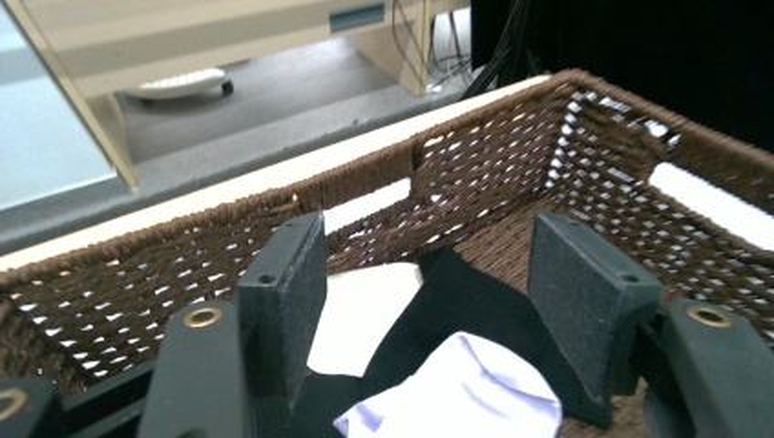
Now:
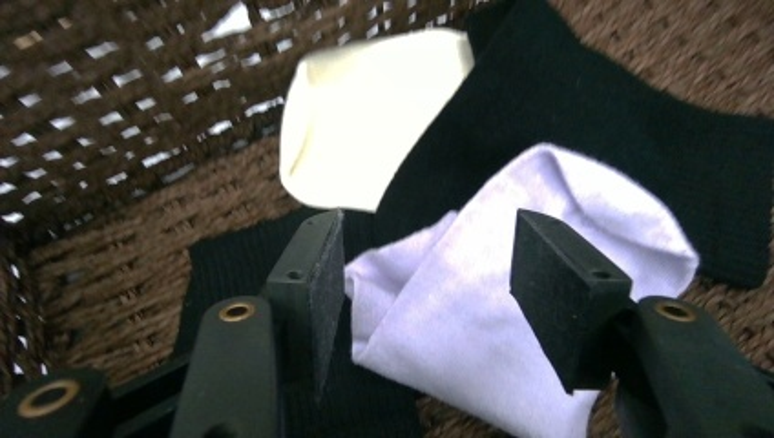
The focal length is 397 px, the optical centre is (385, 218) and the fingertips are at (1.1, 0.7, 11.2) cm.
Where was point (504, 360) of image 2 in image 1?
out of view
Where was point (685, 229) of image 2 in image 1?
[550, 383]
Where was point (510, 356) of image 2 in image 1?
out of view
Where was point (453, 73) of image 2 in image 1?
[411, 288]
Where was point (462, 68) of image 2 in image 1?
[417, 284]
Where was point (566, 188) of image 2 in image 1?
[476, 358]
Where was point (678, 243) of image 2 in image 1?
[546, 390]
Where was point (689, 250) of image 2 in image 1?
[553, 395]
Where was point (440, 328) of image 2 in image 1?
out of view
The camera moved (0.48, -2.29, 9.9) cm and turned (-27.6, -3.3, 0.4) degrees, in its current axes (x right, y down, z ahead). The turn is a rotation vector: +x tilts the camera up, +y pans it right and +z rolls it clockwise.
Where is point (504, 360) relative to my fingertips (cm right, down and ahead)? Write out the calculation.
Match in image 1: out of view, so can't triangulate
Depth by eye ≈ 13.2 cm
Right of the camera = (x − centre x) × depth ÷ focal length = (504 − 385) × 13.2 ÷ 397 = 4.0 cm
Down from the camera = (y − centre y) × depth ÷ focal length = (360 − 218) × 13.2 ÷ 397 = 4.7 cm
Offset = (right, down, depth) − fingertips = (4.0, 4.7, 13.2) − (1.1, 0.7, 11.2) = (2.9, 4.0, 2.0) cm
Would the fingertips close on that exact spot? no
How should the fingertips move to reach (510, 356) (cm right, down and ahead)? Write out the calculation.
Match in image 1: out of view, so can't triangulate
Depth by eye ≈ 13.2 cm
Right of the camera = (x − centre x) × depth ÷ focal length = (510 − 385) × 13.2 ÷ 397 = 4.2 cm
Down from the camera = (y − centre y) × depth ÷ focal length = (356 − 218) × 13.2 ÷ 397 = 4.6 cm
Offset = (right, down, depth) − fingertips = (4.2, 4.6, 13.2) − (1.1, 0.7, 11.2) = (3.1, 3.9, 2.0) cm
Would the fingertips close on that exact spot? no
